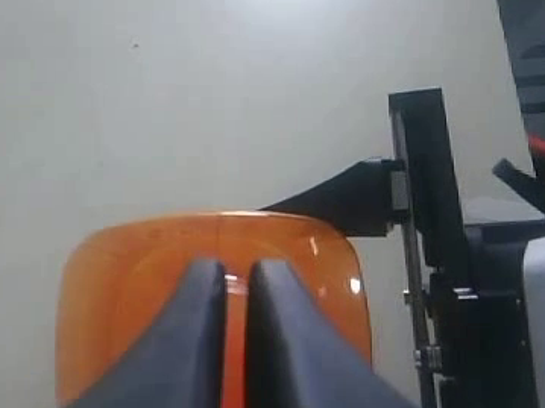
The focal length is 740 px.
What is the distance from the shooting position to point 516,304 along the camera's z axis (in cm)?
23.2

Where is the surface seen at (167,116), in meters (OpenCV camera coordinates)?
(-0.072, -0.060, 0.506)

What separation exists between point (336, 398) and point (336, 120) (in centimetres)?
46.1

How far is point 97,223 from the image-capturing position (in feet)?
1.46

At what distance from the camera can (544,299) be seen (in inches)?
7.62

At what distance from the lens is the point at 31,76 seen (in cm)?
50.4

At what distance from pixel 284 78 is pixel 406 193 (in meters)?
0.31

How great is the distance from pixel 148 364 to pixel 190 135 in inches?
16.59

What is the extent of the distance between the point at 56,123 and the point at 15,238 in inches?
3.61

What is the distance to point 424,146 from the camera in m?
0.25

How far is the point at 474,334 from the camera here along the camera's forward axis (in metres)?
0.23

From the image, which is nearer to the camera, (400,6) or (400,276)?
(400,276)

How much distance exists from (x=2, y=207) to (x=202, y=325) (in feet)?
1.24

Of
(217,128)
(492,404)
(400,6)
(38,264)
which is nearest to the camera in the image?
(492,404)

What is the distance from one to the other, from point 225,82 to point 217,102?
21 millimetres

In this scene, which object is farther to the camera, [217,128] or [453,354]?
[217,128]

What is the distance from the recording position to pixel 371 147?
1.709 ft

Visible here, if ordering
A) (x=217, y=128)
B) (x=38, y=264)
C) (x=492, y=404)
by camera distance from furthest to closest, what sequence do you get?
(x=217, y=128), (x=38, y=264), (x=492, y=404)

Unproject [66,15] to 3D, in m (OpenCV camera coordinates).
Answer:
(-0.154, -0.141, 0.546)

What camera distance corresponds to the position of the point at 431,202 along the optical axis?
0.818ft

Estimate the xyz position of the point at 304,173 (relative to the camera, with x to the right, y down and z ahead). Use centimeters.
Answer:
(2.1, -2.0, 49.7)

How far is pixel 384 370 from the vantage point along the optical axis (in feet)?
1.39
